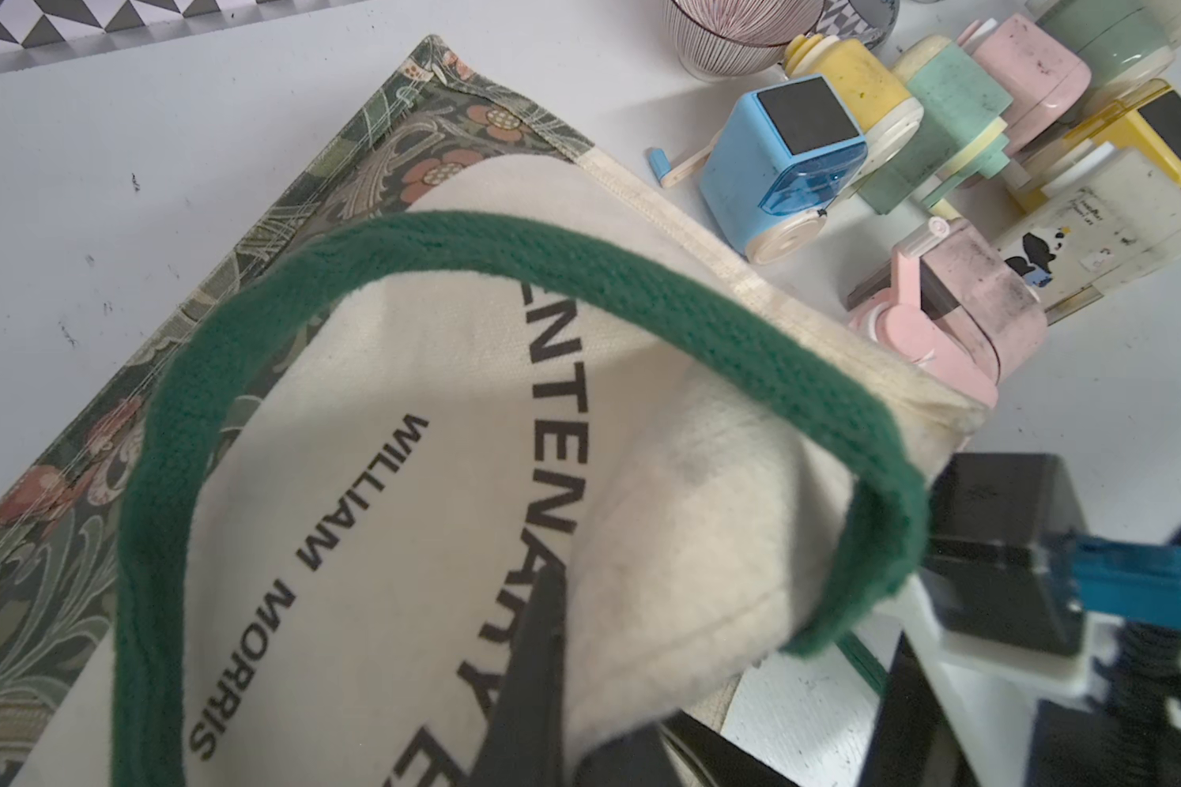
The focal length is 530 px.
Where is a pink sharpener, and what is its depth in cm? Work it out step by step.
Position in the image: (1039, 71)
Edge pixels: (974, 22), (1055, 120)
Apparent size = √((1055 − 974)² + (120 − 22)²) = 127 px
True size ≈ 8.1 cm
Depth = focal length × true size ÷ apparent size = 530 × 8.1 ÷ 127 = 33.8 cm
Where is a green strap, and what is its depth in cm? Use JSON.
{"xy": [892, 499], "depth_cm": 7.7}
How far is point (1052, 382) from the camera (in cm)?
36.3
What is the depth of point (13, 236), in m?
0.32
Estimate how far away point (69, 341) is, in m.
0.30
